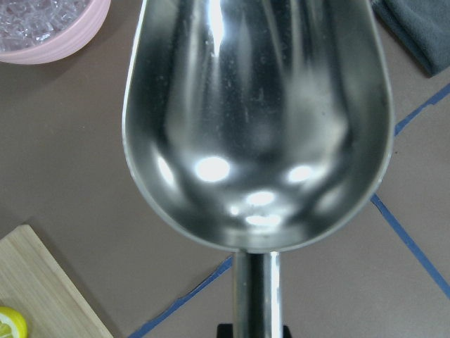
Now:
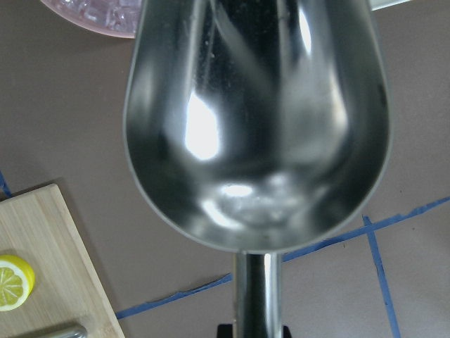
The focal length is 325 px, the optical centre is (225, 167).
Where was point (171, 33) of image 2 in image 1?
moved
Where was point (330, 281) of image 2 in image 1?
[332, 237]
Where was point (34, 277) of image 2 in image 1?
[26, 324]
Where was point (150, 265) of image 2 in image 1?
[139, 278]
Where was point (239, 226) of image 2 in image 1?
moved
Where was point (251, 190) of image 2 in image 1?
moved
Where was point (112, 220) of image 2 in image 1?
[88, 243]
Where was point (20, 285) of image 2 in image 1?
[9, 334]
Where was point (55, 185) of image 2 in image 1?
[27, 225]
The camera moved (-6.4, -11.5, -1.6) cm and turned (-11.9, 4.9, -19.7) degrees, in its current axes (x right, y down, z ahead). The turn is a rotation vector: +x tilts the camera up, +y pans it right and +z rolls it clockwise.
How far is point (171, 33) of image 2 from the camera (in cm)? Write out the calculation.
Match in image 1: it moved, so can't triangulate
Depth ≈ 10.6 cm
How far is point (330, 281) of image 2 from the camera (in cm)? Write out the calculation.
Match in image 1: (332, 237)
Lens distortion: small
Without the rotation = (332, 237) rotated by (11.9, -4.9, 19.7) degrees = (283, 194)
Disparity in y = 194 − 281 = -87 px
Pixels from centre = 194 − 167 = 27 px
Depth = (focal length × move down − pixels from centre × move ahead) ÷ disparity = (325 × (-11.5) − 27 × (-1.6)) ÷ (-87) = (-3737.5 − (-43.2)) ÷ (-87) = -3694.3 ÷ (-87) = 42.5 cm
